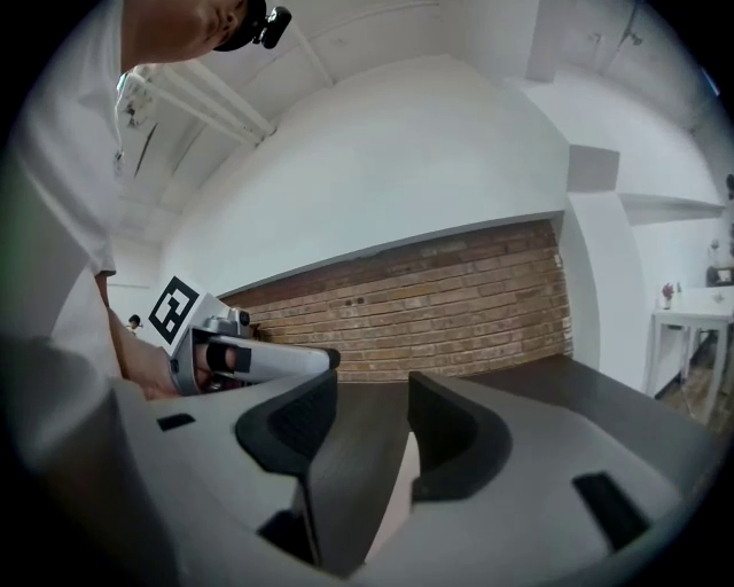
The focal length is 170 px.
(1) Report the depth value at the spot at pixel [352, 156]. In mm, please. Just the number.
Solution: 808
(2) What is the Euclidean distance between the spot at pixel [352, 156] and the spot at pixel [404, 197]? In mm, please. Just the number.
Solution: 417
(3) For the log: distance between the spot at pixel [296, 203] and the spot at pixel [271, 314]? In mm, please. Just the number.
Solution: 756
(4) depth from camera for the spot at pixel [319, 297]
In mm, please. Just the number.
Solution: 978
(5) I'm wondering how far the spot at pixel [319, 297] is from the spot at pixel [398, 317]. In mm, please. Just the number.
Solution: 468
(6) Is the gap between the camera and the spot at pixel [398, 317] smaller than 1000 millimeters?
Solution: Yes
(7) checking depth order, the spot at pixel [404, 197] or the spot at pixel [304, 249] nearer the camera?
Solution: spot at pixel [404, 197]
